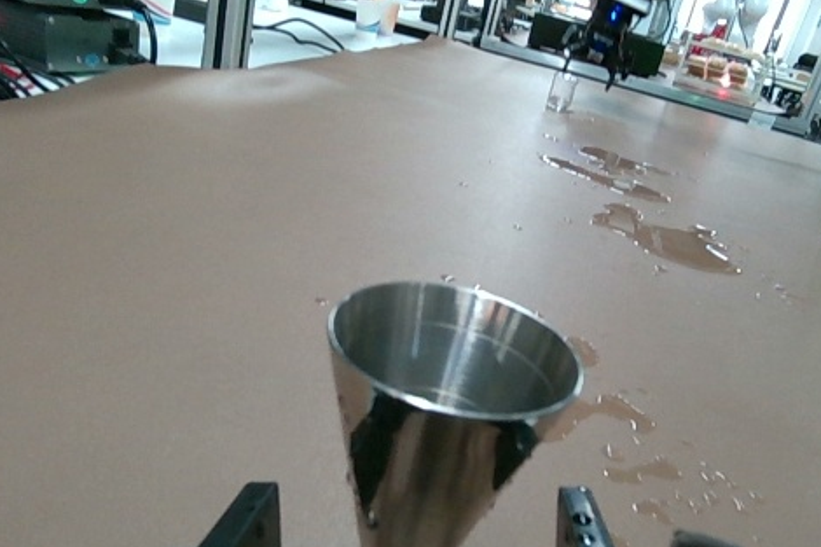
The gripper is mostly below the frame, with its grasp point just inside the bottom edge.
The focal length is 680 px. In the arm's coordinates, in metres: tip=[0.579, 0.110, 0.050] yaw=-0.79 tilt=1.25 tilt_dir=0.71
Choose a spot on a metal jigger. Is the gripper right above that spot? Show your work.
Metal jigger: pixel (451, 378)
Where the gripper would land: (417, 536)
Gap right in the picture ≈ -0.001 m
Gap up in the picture ≈ -0.002 m
Picture right, in the arm's axes = (cos(yaw), sin(yaw)) = (cos(-0.79), sin(-0.79)) = (0.704, -0.710)
Picture up, in the arm's axes = (-sin(yaw), cos(yaw)) = (0.710, 0.704)
Move = gap right × picture right + gap up × picture up = -0.001 × (0.704, -0.710) + (-0.002) × (0.710, 0.704) = (-0.002, -0.001) m
Goal = tip + move = (0.579, 0.110) + (-0.002, -0.001) = (0.577, 0.109) m
Distance to move = √((-0.002)² + (-0.001)²) = 0.002 m
Lined up (within 0.02 m)? 0.002 < 0.02, so yes
